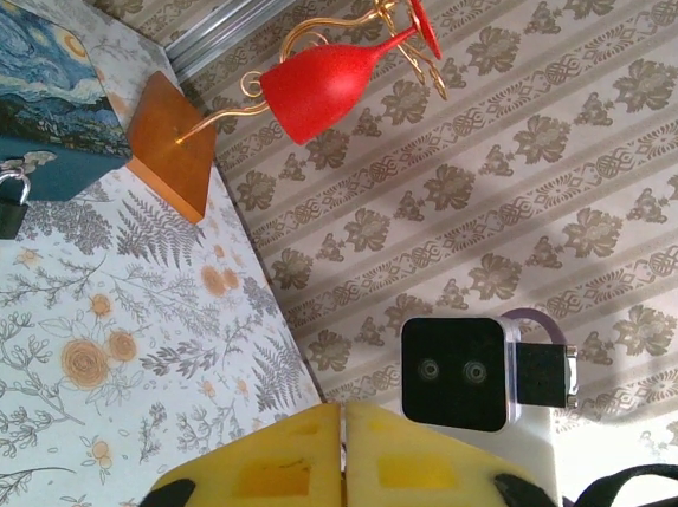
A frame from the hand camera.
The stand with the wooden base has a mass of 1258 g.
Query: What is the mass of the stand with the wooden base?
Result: The stand has a mass of 1258 g.
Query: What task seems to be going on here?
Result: Unclear; the gripper isn't visibly holding anything
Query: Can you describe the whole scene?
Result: A red stemmed glass hangs upside down from a curly gold stand with a wooden base, next to a blue box with a swirling painted picture and a padlock. They are on a white surface with a flower pattern, in front of patterned beige wallpaper. Yellow gripper fingers and a pale device with a black front panel are at the bottom.
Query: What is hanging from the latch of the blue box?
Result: Padlock
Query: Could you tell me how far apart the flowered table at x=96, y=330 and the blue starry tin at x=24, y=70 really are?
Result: Approximately 20.0 cm.
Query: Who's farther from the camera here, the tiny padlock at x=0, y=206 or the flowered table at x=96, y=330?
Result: The flowered table.
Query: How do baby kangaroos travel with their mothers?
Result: In her pouch
